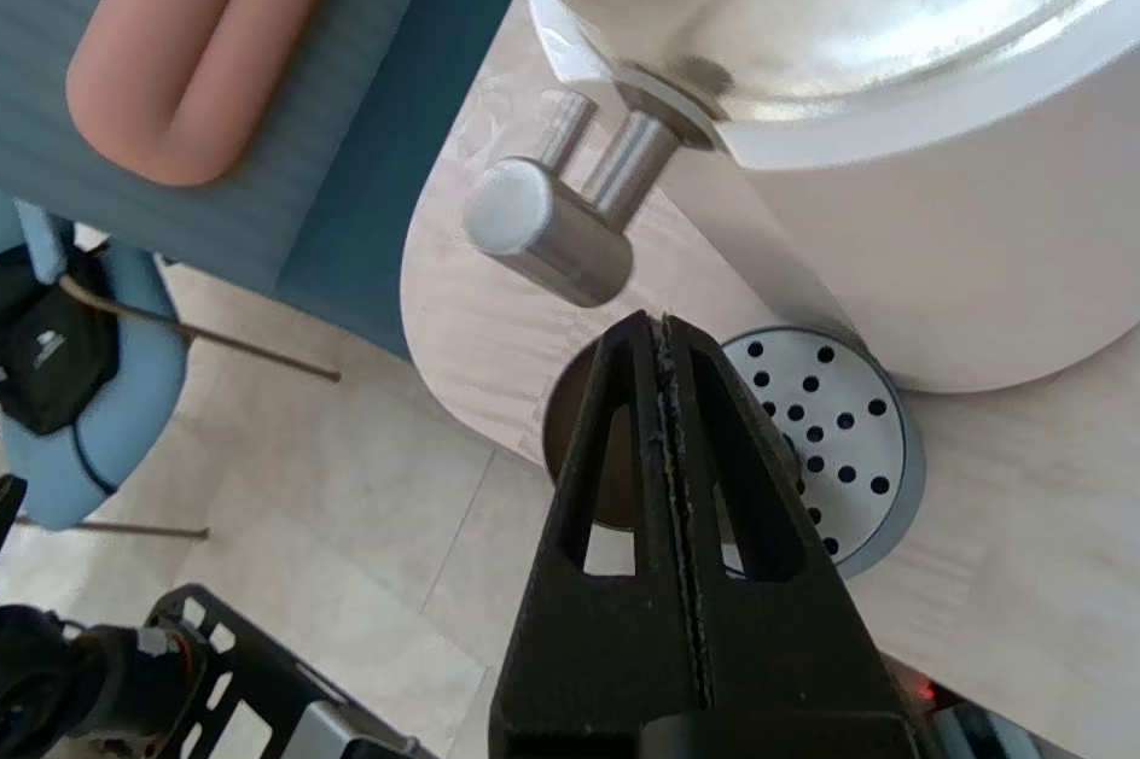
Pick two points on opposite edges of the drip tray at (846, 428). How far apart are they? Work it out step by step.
Physical size ≈ 5.0 cm
Edge pixels: (796, 454), (900, 402)
Apparent size = sqrt((900 - 796)^2 + (454 - 402)^2) = 116 px
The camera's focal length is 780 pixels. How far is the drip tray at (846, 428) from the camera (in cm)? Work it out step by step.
Distance = focal length * physical size / apparent size = 780 * 5.0 / 116 = 33.6 cm
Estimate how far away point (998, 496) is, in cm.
35.0
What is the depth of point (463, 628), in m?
1.405
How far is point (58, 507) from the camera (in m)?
1.475
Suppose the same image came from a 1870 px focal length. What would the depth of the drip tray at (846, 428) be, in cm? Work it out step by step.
Distance = focal length * physical size / apparent size = 1870 * 5.0 / 116 = 80.6 cm
